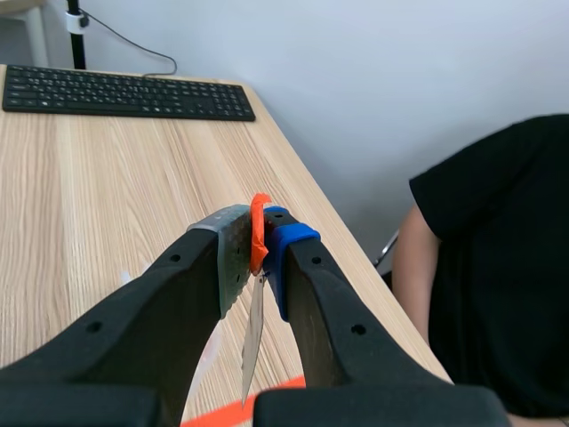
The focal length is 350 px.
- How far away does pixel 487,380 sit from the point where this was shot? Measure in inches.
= 23
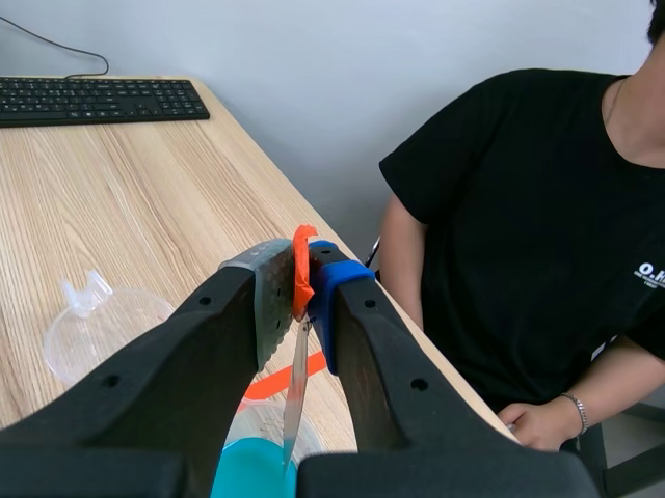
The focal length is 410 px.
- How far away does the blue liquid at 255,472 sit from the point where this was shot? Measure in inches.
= 13
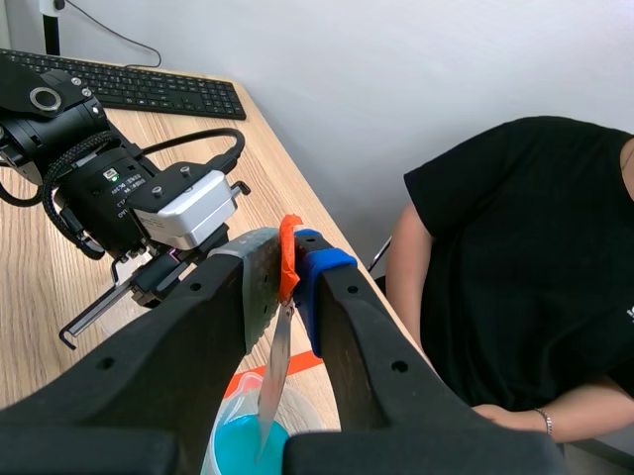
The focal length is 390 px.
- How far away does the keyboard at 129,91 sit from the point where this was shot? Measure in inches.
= 26
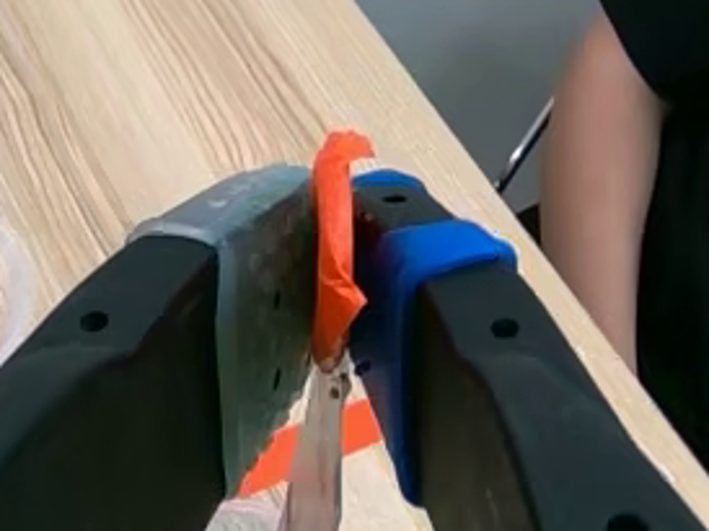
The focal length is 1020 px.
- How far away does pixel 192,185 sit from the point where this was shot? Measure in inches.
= 19
